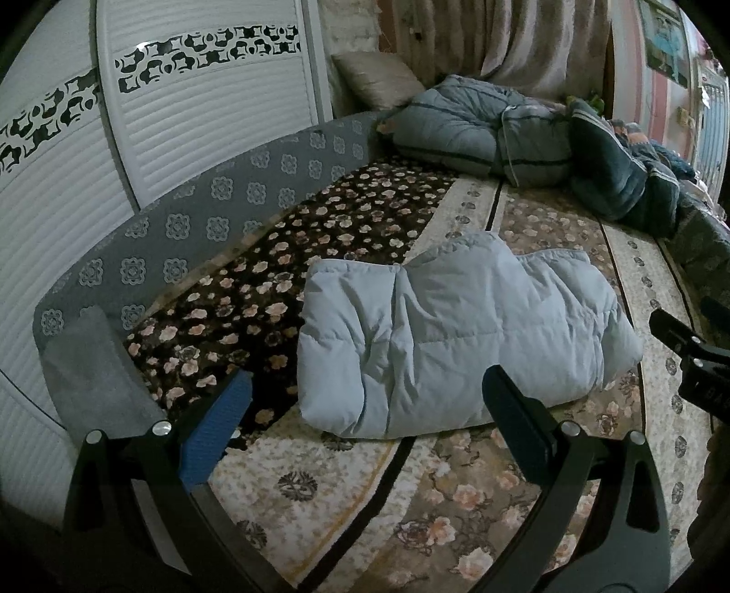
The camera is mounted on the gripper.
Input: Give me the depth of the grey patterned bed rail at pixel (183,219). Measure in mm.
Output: 678 millimeters
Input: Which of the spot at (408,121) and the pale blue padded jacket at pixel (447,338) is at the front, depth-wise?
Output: the pale blue padded jacket at pixel (447,338)
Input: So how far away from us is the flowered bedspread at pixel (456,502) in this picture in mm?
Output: 259 millimeters
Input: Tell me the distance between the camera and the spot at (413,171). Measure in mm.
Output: 1105 millimeters
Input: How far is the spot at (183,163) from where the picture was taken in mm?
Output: 826 millimeters
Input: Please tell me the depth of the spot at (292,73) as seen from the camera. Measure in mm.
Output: 1046 millimeters
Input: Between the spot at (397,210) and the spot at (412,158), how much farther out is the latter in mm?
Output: 341 millimeters
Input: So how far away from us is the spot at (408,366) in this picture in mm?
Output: 300 millimeters
